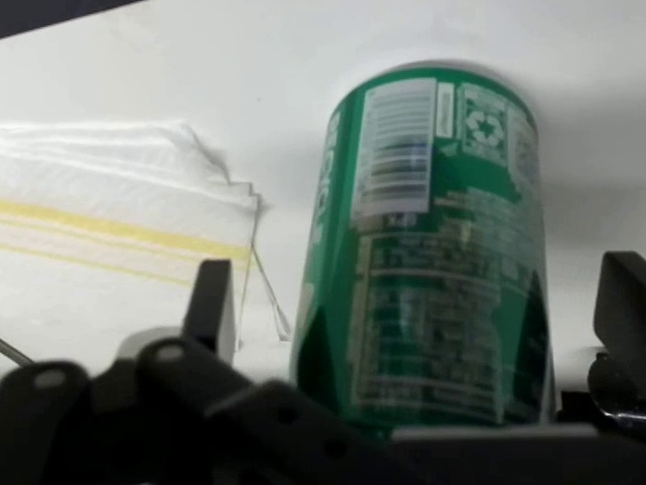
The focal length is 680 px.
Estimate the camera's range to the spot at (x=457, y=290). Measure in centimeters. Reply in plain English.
The camera is 13.8 cm from the spot at (x=457, y=290).
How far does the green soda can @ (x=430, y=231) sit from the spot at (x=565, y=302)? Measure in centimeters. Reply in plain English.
roughly 13.5 cm
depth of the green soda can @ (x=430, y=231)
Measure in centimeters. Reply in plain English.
Somewhere near 14.4 cm.
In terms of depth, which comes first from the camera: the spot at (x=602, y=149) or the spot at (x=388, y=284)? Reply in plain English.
The spot at (x=388, y=284), it seems.
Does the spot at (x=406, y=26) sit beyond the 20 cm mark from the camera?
No
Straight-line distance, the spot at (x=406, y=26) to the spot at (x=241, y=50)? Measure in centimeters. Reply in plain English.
Approximately 4.2 cm.
